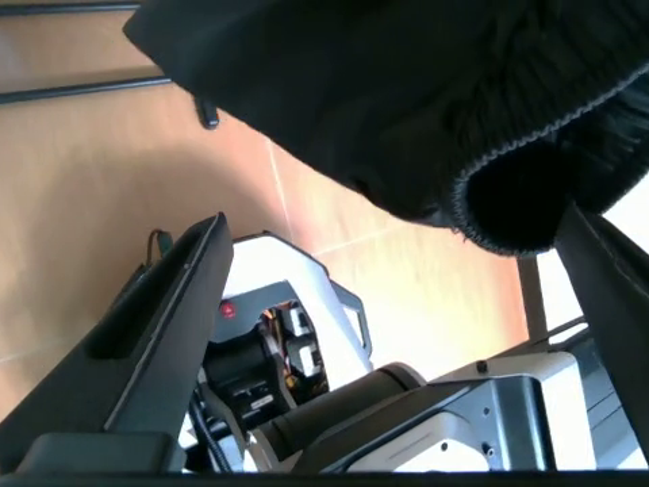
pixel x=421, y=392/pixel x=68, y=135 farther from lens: pixel x=68, y=135
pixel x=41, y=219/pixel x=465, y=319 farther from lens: pixel x=465, y=319
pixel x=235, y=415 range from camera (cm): 96
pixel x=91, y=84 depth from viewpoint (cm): 104
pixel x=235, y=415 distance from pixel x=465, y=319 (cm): 90
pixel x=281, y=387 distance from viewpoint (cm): 102
